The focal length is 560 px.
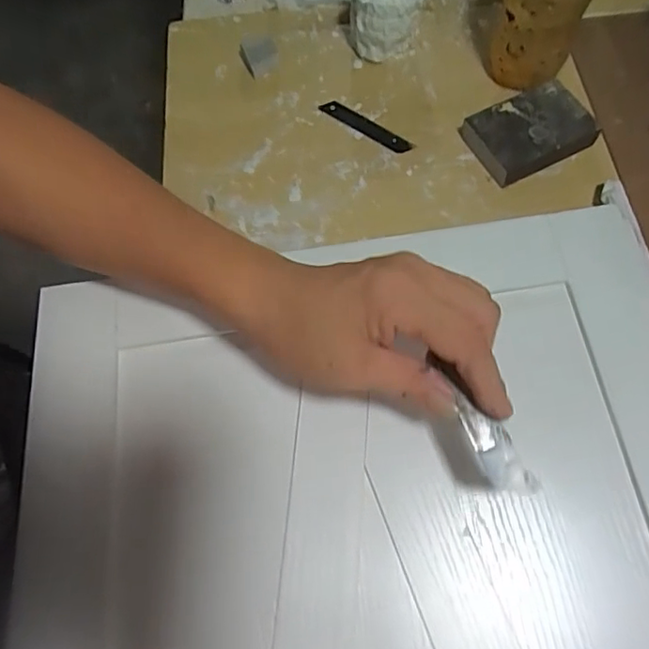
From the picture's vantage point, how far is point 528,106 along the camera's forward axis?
0.48m

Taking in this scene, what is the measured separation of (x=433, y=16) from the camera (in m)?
0.56

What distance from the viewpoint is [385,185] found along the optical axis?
1.620 ft

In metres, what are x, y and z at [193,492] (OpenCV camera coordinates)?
(-0.075, 0.096, 0.335)

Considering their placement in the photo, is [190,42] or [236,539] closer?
[236,539]

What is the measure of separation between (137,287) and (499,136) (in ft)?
1.05

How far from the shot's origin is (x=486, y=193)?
19.22 inches

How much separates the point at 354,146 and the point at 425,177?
0.241ft

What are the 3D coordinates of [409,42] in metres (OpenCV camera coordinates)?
(0.085, -0.279, 0.537)

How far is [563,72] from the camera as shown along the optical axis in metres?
0.49

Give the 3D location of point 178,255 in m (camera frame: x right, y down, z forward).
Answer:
(-0.075, -0.036, 0.297)

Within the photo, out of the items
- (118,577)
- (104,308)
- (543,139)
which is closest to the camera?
(118,577)

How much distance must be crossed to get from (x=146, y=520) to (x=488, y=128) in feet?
1.30

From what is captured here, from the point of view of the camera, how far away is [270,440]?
0.34 m

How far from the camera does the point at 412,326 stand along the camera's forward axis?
253 mm

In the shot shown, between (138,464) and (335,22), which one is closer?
(138,464)

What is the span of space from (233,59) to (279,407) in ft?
1.31

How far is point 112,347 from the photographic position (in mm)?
366

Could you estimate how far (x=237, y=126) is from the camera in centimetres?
55.8

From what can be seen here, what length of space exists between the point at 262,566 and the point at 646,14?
2.029 ft

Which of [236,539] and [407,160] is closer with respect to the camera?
[236,539]

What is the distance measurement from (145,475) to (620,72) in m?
0.54

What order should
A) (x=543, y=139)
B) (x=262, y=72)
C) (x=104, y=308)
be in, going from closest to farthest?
(x=104, y=308) → (x=543, y=139) → (x=262, y=72)
